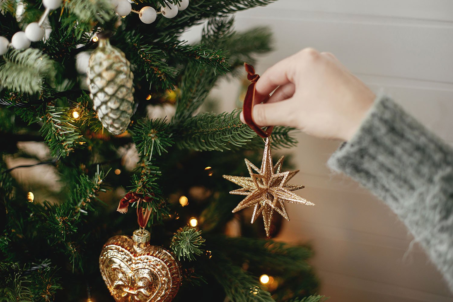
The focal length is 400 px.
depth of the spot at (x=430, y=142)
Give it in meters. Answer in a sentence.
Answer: Relative to the camera, the spot at (x=430, y=142) sits at a depth of 0.349 meters.
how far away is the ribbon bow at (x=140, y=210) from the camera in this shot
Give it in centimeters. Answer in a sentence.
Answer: Looking through the camera, the ribbon bow at (x=140, y=210) is about 45.1 centimeters away.
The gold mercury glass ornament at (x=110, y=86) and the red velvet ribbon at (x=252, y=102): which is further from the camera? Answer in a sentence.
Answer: Between the gold mercury glass ornament at (x=110, y=86) and the red velvet ribbon at (x=252, y=102), the more distant from the lens is the red velvet ribbon.
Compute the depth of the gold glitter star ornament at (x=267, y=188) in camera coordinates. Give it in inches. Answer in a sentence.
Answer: The distance between the lens and the gold glitter star ornament at (x=267, y=188) is 18.1 inches.
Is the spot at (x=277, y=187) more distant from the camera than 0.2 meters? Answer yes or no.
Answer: Yes.
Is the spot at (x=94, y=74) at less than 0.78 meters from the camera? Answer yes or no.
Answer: Yes.
